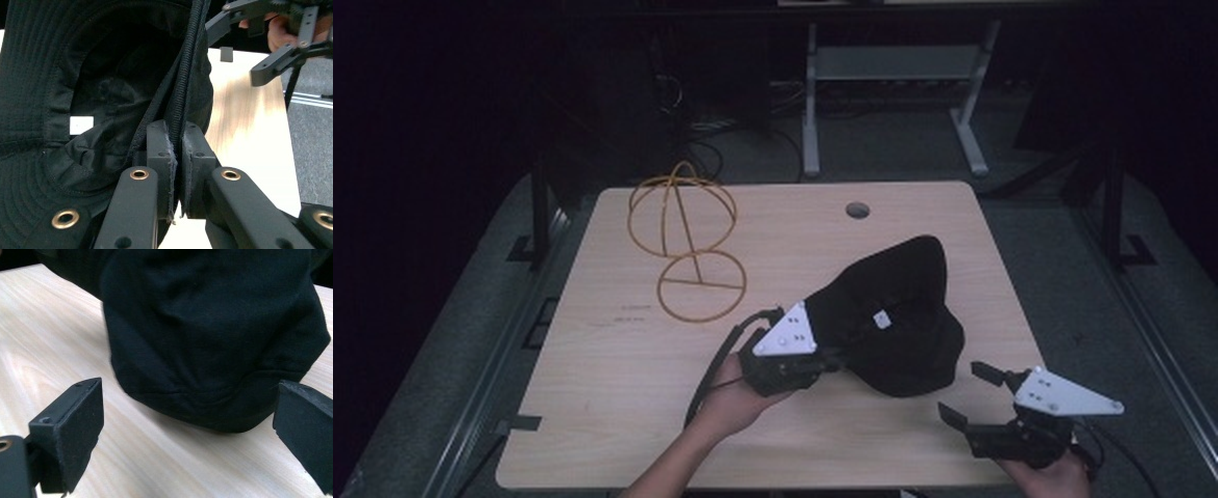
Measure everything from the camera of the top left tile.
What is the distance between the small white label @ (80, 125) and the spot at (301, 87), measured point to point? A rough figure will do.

152 cm

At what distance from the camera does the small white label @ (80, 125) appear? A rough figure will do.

20 cm

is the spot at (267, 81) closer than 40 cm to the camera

Yes

